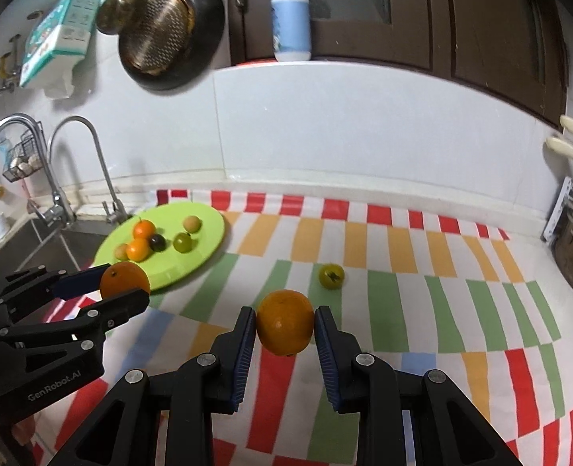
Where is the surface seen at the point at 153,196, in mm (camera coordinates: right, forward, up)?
(-285, 468, 82)

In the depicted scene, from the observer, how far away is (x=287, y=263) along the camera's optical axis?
1.018 ft

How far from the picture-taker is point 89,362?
0.071m

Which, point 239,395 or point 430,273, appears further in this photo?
point 430,273

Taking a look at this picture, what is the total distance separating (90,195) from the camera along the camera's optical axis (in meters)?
0.522

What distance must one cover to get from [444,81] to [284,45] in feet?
0.829

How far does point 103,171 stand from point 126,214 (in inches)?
4.23

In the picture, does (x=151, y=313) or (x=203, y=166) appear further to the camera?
(x=203, y=166)

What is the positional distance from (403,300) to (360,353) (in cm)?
20.6

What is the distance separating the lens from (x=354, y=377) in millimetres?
68

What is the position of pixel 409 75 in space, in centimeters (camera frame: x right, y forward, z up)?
(18.4, 27.9, 24.0)

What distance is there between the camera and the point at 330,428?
0.145 meters

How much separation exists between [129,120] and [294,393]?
21.69 inches

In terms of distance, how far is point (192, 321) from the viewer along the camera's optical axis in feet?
0.780

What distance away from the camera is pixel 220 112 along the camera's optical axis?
0.372 m

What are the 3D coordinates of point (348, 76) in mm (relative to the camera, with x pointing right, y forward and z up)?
(92, 305, 235)

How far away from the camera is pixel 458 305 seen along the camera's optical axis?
0.234m

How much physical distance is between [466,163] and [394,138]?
0.144m

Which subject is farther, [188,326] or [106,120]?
[106,120]

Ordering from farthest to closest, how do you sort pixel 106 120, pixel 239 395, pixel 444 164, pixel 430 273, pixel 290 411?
pixel 106 120, pixel 444 164, pixel 430 273, pixel 290 411, pixel 239 395

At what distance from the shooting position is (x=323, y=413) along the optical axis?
157 millimetres

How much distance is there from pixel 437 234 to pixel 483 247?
9.2cm

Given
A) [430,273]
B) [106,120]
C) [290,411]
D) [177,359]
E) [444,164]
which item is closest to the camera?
[290,411]
